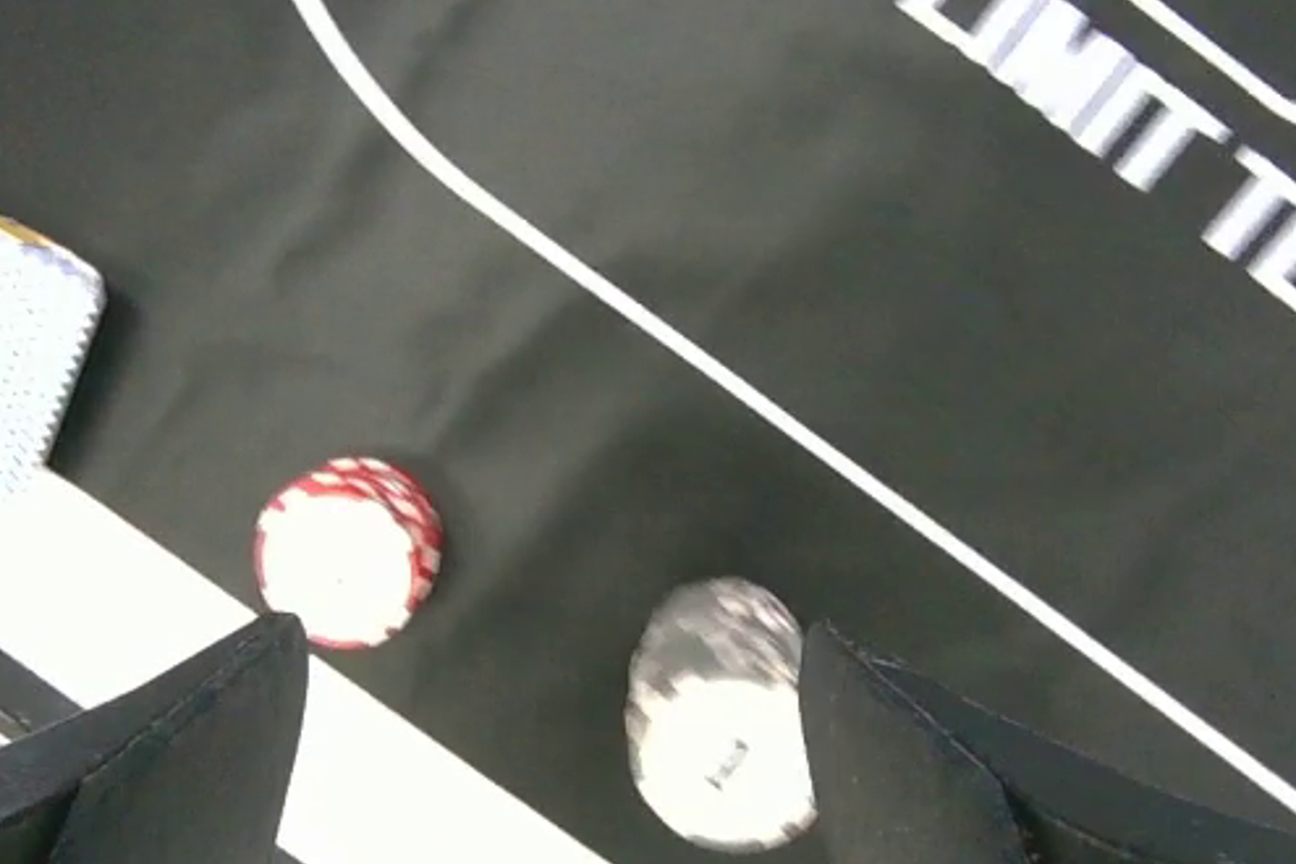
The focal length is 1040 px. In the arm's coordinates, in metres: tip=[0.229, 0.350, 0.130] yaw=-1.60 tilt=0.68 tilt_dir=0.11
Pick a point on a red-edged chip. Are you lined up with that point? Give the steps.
Red-edged chip: pixel (349, 540)
Going straight down, the gripper lands at: (611, 488)
Offset right in the picture ≈ -0.061 m
Offset up in the picture ≈ -0.009 m
Picture right, in the arm's axes = (cos(yaw), sin(yaw)) = (cos(-1.60), sin(-1.60)) = (-0.029, -1.000)
Picture up, in the arm's axes = (-sin(yaw), cos(yaw)) = (1.000, -0.029)
Move = offset right × picture right + offset up × picture up = -0.061 × (-0.029, -1.000) + (-0.009) × (1.000, -0.029) = (-0.007, 0.061) m
Target = tip + move = (0.229, 0.350) + (-0.007, 0.061) = (0.222, 0.411) m
Distance to move = √((-0.007)² + 0.061²) = 0.061 m
Lined up (within 0.02 m)? 0.061 ≥ 0.02, so no
